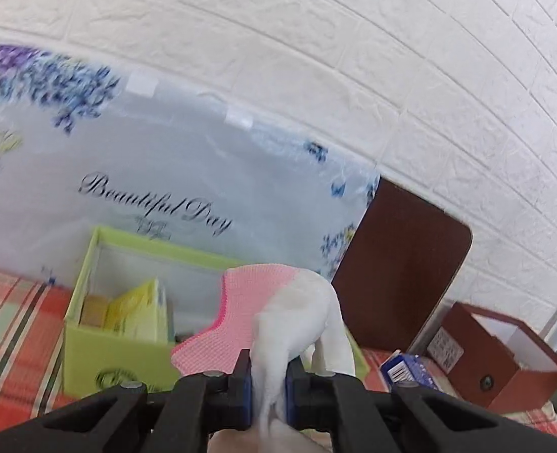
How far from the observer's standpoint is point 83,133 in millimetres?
338

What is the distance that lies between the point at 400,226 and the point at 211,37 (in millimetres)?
331

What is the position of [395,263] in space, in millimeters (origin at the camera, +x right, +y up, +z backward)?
(163, -49, -506)

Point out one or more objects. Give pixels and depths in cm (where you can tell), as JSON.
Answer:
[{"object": "brown headboard", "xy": [402, 268], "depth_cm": 51.4}, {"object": "white glove", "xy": [301, 313]}, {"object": "small blue-white carton", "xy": [402, 369]}, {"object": "green open box", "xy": [109, 354], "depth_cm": 25.2}]

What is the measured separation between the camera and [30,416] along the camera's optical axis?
225mm

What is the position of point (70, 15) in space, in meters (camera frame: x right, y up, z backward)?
(-0.214, 0.228, -0.305)

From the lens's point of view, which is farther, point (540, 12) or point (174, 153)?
point (540, 12)

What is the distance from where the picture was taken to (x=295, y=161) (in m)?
0.412

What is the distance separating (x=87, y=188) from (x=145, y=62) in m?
0.146

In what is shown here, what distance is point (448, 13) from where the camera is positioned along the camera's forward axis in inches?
15.73

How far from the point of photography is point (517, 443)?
0.054 m

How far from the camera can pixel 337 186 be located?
0.436 meters

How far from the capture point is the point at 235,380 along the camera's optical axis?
101 millimetres

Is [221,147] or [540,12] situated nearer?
[221,147]

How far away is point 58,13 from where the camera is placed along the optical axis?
30.0 centimetres

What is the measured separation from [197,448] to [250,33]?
0.393 m

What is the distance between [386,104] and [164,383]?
1.287 feet
